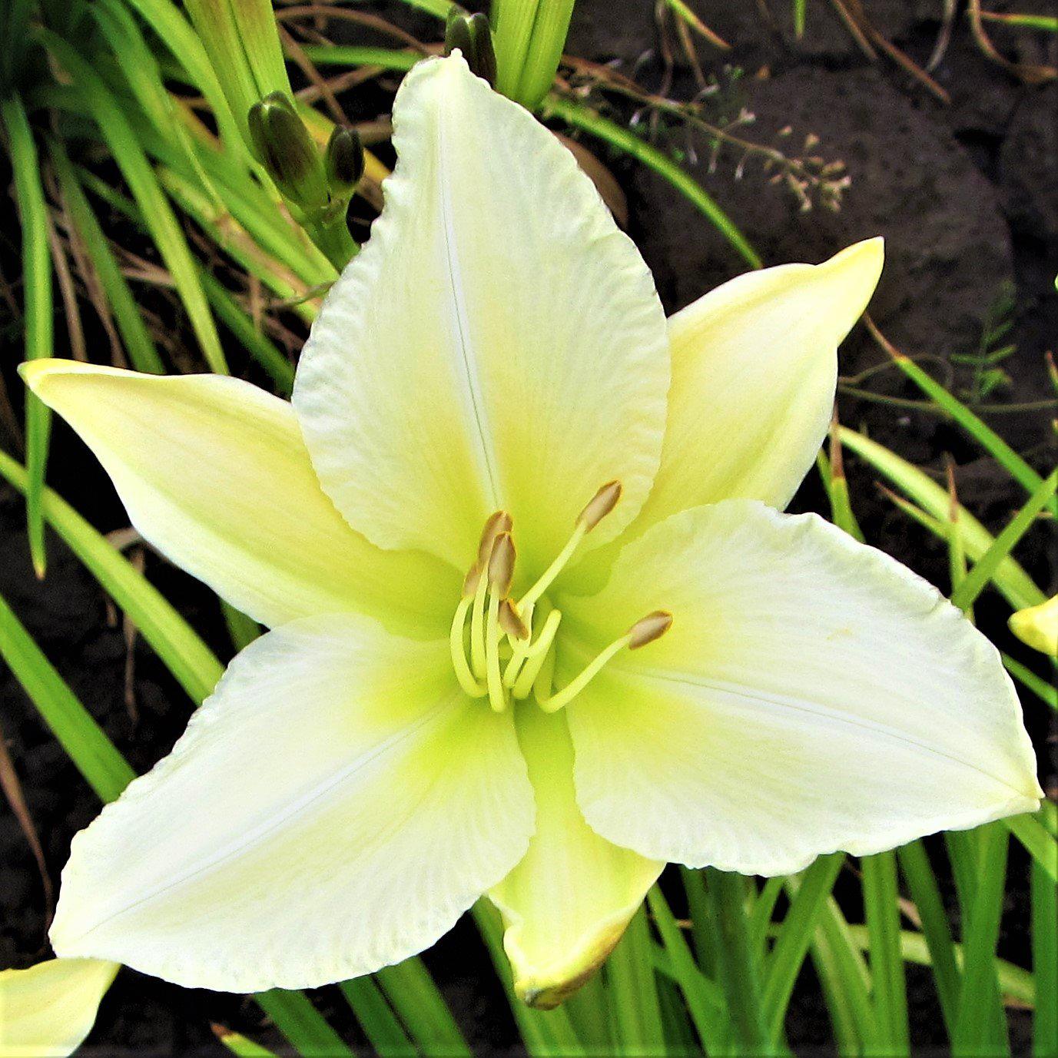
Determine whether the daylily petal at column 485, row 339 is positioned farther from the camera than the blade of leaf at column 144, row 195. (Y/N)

N.

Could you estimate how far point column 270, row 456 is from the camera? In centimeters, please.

21.7

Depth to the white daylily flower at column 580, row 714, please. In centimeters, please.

22.5

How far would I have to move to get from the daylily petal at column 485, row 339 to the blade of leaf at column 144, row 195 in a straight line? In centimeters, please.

13.7

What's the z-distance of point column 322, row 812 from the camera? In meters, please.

0.207

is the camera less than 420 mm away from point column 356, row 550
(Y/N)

Y.

